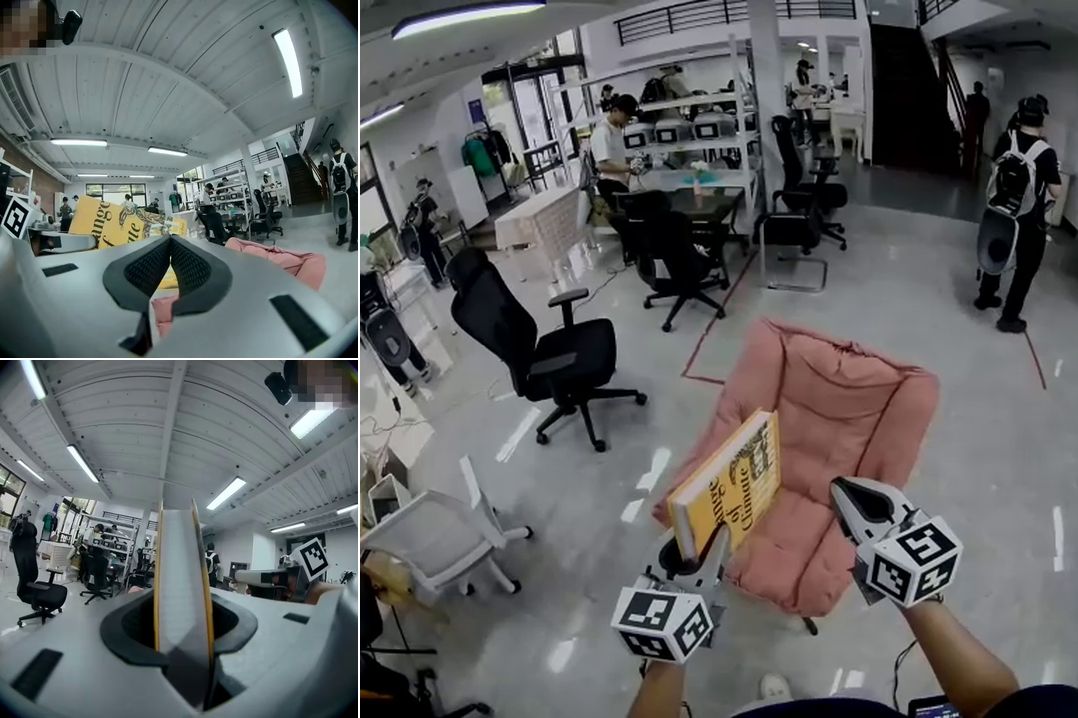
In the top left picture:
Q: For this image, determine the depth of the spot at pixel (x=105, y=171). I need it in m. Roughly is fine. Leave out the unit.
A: 3.7
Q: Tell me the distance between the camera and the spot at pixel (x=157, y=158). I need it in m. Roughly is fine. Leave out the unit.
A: 3.8
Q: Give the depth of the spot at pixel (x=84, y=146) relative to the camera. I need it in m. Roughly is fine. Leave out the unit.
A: 2.2
